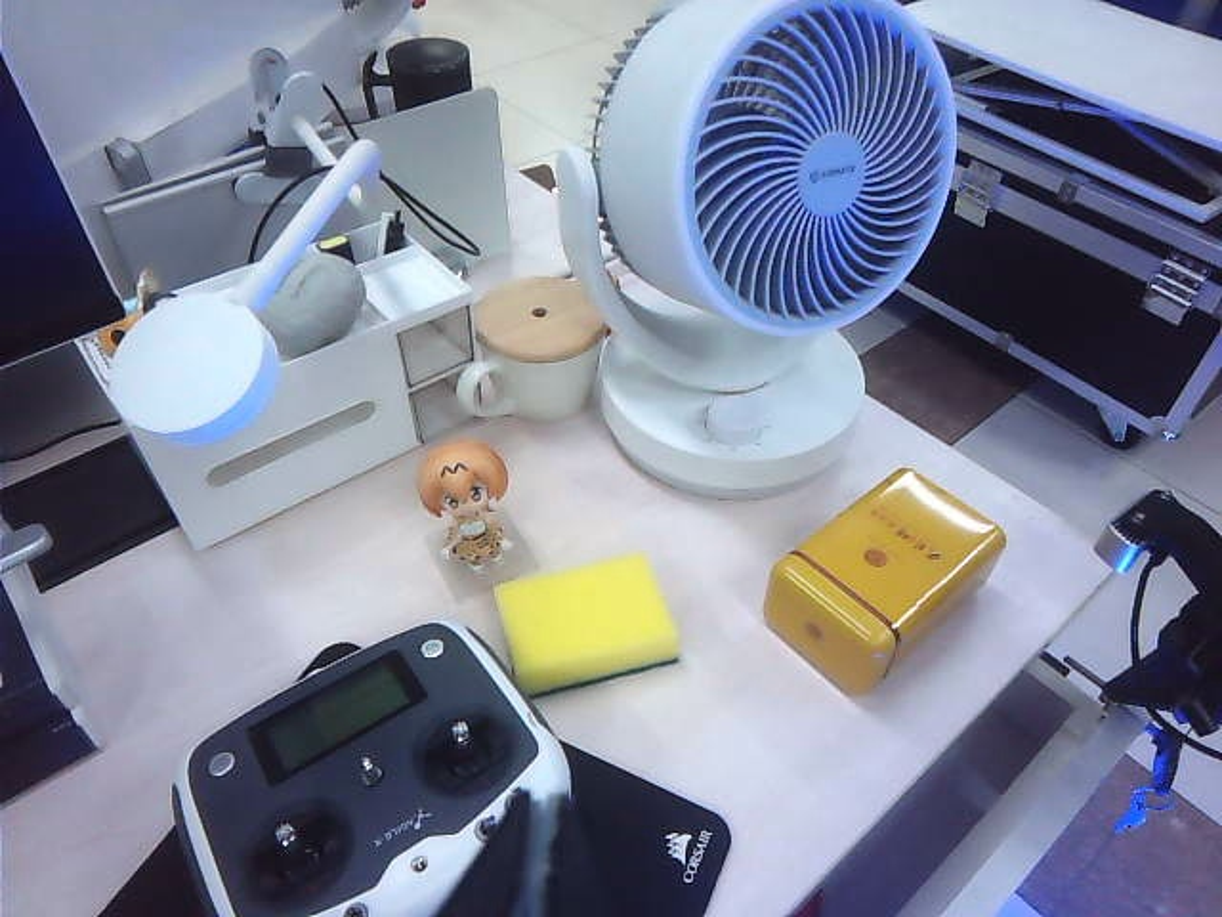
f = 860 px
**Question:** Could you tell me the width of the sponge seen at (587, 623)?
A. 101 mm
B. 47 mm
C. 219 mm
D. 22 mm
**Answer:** A

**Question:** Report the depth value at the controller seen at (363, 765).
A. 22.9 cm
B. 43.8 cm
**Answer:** B

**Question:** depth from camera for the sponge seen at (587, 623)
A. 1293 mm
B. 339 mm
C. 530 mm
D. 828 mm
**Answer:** C

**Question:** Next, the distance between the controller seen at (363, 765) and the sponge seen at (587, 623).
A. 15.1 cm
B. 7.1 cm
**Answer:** A

